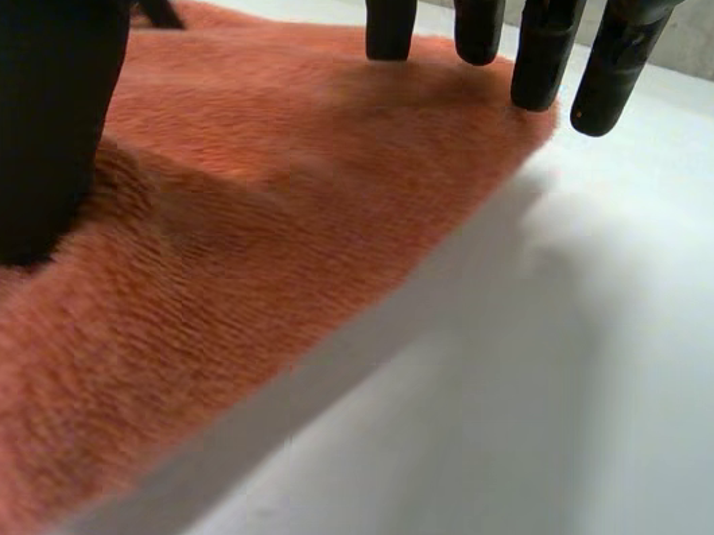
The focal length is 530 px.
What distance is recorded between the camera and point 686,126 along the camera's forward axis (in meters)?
0.382

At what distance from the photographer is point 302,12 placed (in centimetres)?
55.2

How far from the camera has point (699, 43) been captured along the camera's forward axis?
505 mm

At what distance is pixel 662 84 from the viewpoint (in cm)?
47.6

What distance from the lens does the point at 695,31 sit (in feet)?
1.653

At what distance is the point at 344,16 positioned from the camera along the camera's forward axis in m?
0.552

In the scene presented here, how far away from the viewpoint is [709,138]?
364 mm

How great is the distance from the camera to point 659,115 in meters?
0.396
